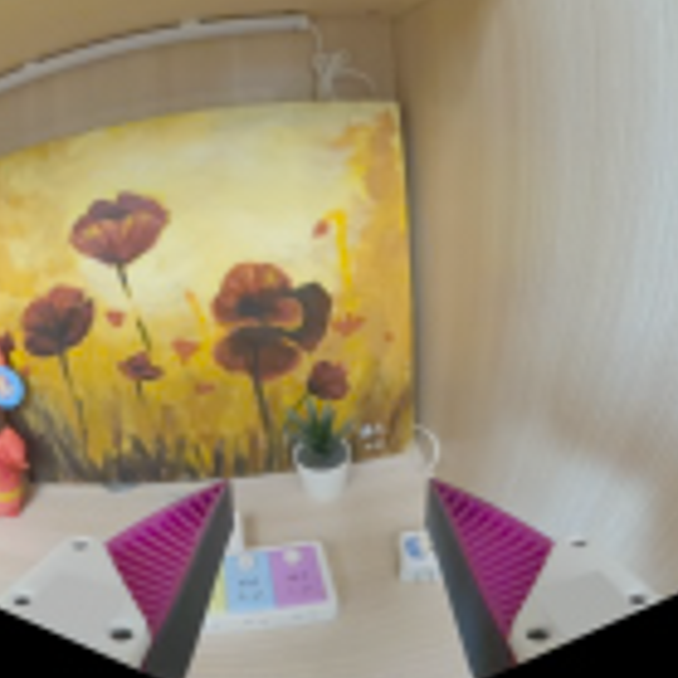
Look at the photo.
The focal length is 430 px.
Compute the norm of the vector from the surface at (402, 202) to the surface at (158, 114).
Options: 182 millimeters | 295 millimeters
295 millimeters
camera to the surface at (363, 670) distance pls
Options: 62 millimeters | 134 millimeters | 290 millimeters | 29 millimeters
290 millimeters
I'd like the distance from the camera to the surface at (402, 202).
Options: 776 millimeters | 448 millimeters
448 millimeters
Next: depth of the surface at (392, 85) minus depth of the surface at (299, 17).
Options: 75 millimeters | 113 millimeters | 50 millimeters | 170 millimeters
75 millimeters
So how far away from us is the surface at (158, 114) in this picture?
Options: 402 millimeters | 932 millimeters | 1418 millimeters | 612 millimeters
402 millimeters
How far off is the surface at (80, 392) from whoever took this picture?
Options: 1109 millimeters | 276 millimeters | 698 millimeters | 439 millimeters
439 millimeters
